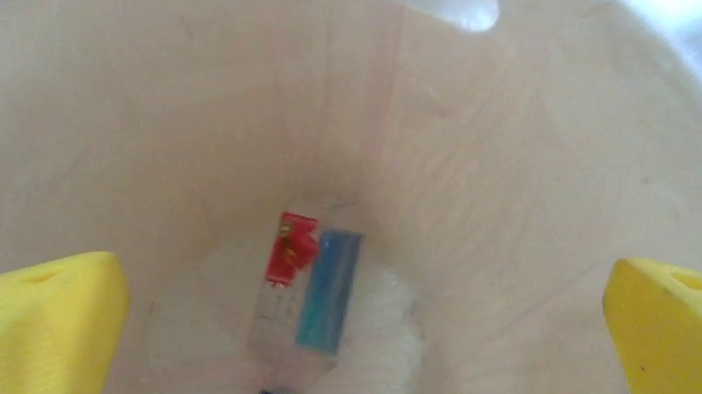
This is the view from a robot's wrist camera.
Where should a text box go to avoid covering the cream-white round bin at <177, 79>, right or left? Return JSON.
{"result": "right"}
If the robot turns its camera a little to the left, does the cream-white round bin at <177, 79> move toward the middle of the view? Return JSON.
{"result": "yes"}
